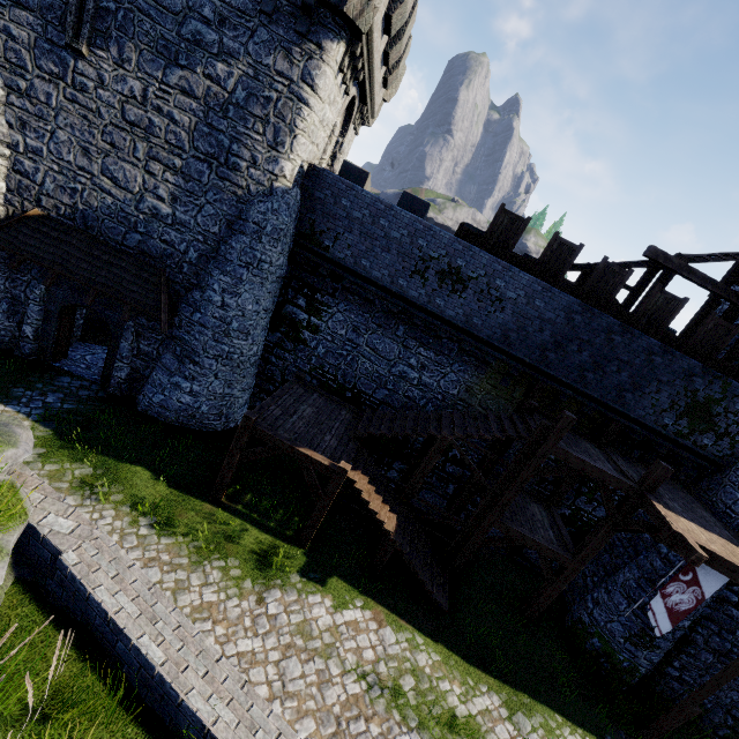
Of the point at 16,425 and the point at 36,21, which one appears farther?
the point at 36,21

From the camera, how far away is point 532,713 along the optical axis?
9.77m

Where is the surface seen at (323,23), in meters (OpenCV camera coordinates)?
(-1.25, -9.46, 10.11)

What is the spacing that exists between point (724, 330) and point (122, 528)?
64.4ft

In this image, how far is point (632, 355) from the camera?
12.6m

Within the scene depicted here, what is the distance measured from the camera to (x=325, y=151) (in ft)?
45.7

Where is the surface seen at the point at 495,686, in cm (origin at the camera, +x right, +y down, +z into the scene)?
(345, 865, 1009)

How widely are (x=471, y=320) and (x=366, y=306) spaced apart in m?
3.91

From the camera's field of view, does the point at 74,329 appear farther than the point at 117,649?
Yes

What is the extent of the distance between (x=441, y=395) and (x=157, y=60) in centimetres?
1385

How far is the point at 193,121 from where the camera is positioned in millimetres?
10984

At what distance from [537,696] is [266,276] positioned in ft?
48.8

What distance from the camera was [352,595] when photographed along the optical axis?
1044 centimetres

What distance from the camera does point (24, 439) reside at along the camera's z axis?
4801 millimetres

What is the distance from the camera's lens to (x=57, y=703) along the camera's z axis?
3500mm

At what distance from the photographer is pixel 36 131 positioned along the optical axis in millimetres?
11156

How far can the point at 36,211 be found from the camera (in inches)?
464

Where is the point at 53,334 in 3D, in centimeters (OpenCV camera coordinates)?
(-1143, -127, 1338)

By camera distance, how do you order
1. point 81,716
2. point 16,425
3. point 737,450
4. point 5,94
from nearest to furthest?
point 81,716
point 16,425
point 5,94
point 737,450

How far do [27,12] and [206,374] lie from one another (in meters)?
11.0

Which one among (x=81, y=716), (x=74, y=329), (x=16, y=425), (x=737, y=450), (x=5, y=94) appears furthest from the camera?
(x=74, y=329)

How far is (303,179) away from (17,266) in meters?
9.45
